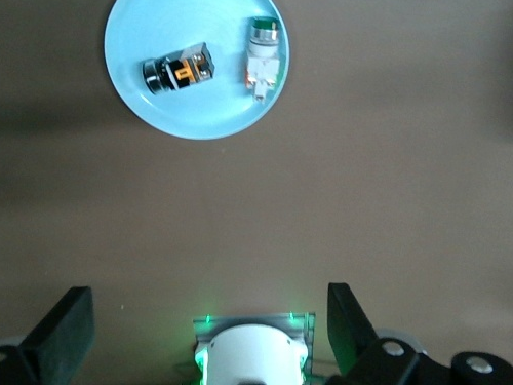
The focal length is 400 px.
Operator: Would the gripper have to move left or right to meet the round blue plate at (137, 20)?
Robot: Left.
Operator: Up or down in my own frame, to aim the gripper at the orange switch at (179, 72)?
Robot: Up.
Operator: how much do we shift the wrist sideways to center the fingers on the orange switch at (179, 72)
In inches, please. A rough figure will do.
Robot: 2 inches left.
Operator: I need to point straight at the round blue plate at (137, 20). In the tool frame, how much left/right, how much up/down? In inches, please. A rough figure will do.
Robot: 4 inches left / 6 inches up.
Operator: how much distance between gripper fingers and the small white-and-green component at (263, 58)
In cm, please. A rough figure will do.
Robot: 27 centimetres.
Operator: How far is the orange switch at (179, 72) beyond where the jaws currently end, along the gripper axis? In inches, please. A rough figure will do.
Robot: 9 inches.
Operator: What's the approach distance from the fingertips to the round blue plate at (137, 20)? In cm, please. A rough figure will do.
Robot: 25 centimetres.
